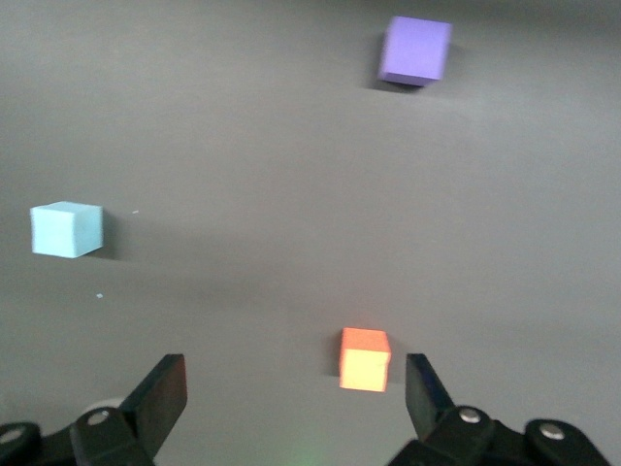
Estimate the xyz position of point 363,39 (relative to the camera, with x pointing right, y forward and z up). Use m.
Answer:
(0.064, 0.475, 0.249)

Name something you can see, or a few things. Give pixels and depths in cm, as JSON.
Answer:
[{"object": "purple block", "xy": [415, 49], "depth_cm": 42.6}, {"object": "blue block", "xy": [66, 229], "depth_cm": 49.3}, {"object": "orange block", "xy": [364, 358], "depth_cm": 52.1}]

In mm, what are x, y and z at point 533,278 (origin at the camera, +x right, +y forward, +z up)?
(318, 539, -63)

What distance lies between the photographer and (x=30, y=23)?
489 mm

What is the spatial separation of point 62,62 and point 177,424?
577 mm

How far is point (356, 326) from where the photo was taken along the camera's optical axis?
0.570 meters

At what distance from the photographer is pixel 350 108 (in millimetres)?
496

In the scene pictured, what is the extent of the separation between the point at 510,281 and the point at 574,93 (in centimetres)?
26.2

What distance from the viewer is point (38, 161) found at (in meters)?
0.534

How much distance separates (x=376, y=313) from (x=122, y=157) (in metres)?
0.430

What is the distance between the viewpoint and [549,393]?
22.86 inches

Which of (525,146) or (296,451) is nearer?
(525,146)

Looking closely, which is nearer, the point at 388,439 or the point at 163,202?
the point at 163,202

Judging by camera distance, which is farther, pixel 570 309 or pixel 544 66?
pixel 570 309

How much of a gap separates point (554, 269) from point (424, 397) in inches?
20.33

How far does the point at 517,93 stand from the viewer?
48.2 centimetres

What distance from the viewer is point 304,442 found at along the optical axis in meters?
0.624

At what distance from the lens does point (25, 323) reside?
0.596 meters
